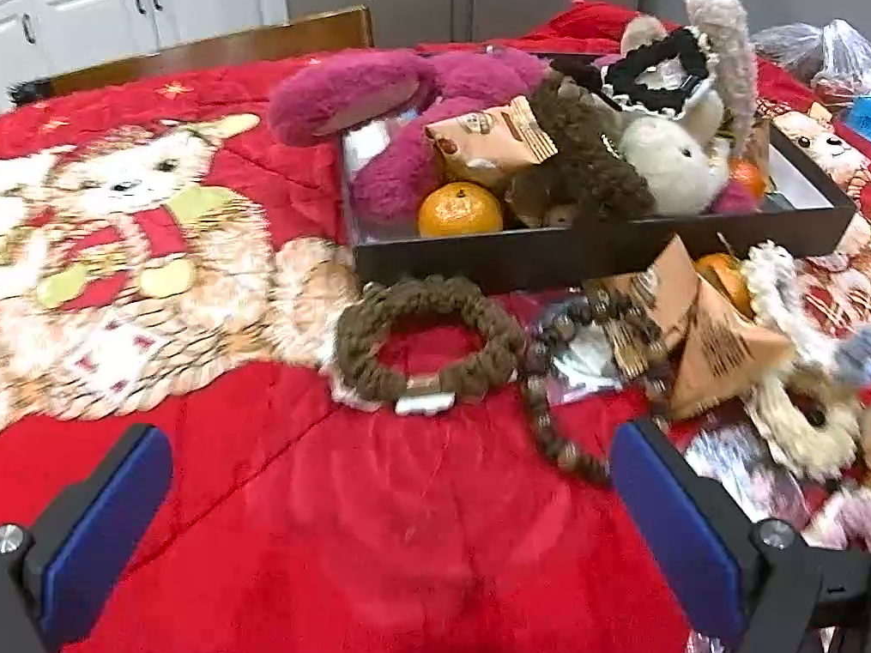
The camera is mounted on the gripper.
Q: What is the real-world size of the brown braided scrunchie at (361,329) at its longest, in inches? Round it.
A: 3
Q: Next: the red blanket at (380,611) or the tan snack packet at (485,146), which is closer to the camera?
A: red blanket
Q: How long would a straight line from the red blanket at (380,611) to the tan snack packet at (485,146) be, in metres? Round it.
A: 0.19
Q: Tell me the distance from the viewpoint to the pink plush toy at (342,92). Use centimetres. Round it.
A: 25
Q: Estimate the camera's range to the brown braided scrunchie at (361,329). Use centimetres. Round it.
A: 20
